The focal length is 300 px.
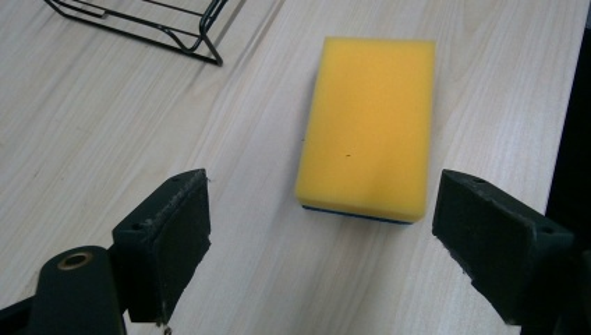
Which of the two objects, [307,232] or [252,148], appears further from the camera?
[252,148]

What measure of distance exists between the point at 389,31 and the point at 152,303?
9.37 inches

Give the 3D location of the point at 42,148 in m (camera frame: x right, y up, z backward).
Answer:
(-0.211, 0.016, -0.250)

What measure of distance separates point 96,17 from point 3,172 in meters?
0.16

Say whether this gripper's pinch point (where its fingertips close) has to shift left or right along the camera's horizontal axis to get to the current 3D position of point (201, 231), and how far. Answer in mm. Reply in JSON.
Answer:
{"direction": "left", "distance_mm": 37}

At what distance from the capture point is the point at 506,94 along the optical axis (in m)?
0.20

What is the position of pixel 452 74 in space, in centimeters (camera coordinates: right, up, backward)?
(11.0, 6.6, -21.2)

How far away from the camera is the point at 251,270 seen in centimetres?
19.1

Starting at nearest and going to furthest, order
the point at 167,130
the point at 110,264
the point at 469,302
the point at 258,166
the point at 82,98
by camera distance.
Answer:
the point at 110,264
the point at 469,302
the point at 258,166
the point at 167,130
the point at 82,98

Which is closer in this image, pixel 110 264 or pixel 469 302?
pixel 110 264

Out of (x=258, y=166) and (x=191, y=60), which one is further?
(x=191, y=60)

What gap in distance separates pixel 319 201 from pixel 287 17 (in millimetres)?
170

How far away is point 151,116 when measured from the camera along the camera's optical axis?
24.2 centimetres

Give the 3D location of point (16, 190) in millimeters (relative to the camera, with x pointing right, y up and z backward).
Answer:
(-224, -18, -240)

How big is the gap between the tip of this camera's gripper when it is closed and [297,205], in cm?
8.8

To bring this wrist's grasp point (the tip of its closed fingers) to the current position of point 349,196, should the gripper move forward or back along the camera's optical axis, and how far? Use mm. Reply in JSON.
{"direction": "forward", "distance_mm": 48}

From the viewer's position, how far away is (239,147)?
22.1 cm

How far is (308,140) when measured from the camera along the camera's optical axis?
0.17m

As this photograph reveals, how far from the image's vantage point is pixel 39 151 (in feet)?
0.82

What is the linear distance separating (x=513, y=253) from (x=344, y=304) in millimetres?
126

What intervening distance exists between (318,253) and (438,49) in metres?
0.17

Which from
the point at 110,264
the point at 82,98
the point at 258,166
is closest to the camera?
the point at 110,264

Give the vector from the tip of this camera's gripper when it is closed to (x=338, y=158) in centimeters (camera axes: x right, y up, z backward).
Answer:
(1.4, 1.3, -5.6)

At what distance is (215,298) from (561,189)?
222 millimetres

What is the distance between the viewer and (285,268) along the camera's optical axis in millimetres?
188

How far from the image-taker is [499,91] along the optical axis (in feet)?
0.67

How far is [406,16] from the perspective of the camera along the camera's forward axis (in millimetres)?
235
